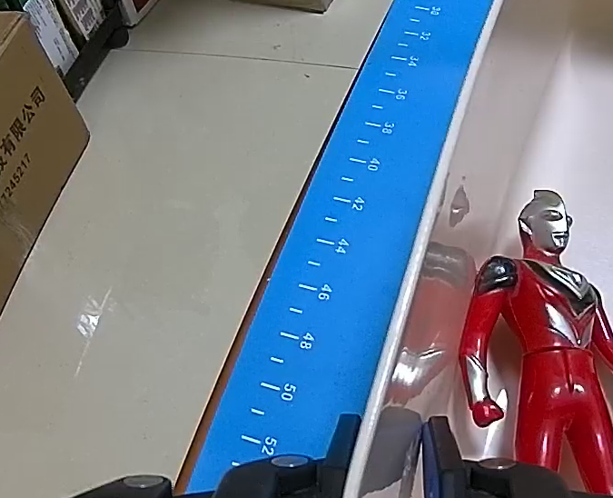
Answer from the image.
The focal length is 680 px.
Q1. Now determine: pixel x=171, y=390 or pixel x=353, y=185, which is farther from the camera?
A1. Pixel x=171, y=390.

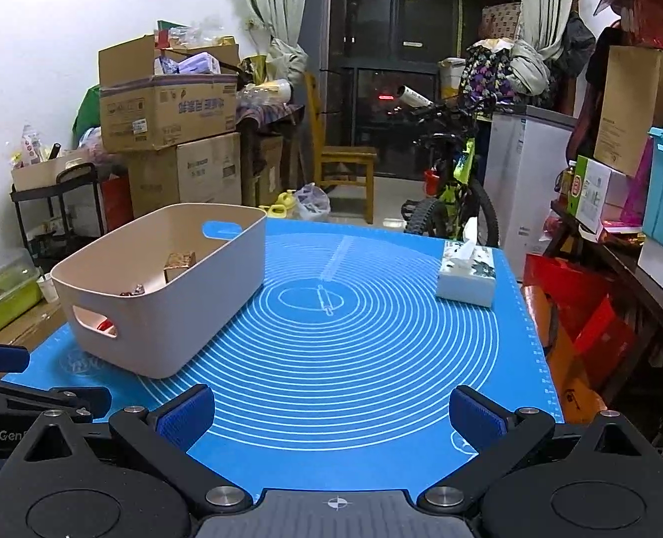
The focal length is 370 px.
Q2. Now determine: pixel x=622, y=125 or pixel x=418, y=264, which is farther from the camera?
A2. Pixel x=622, y=125.

